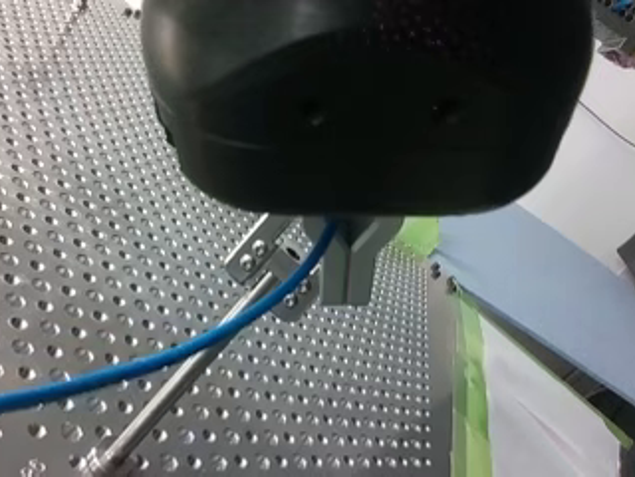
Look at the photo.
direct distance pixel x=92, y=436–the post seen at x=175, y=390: 5.3 centimetres
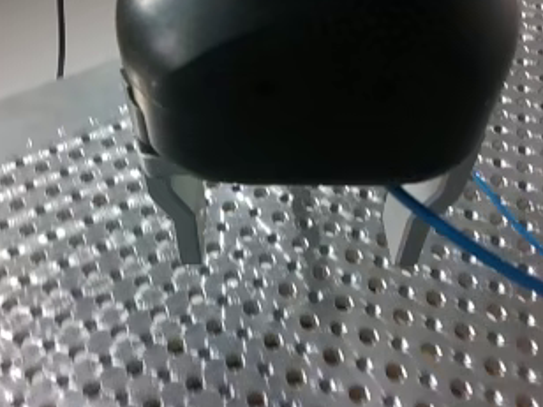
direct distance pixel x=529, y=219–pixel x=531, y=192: 1.9 centimetres
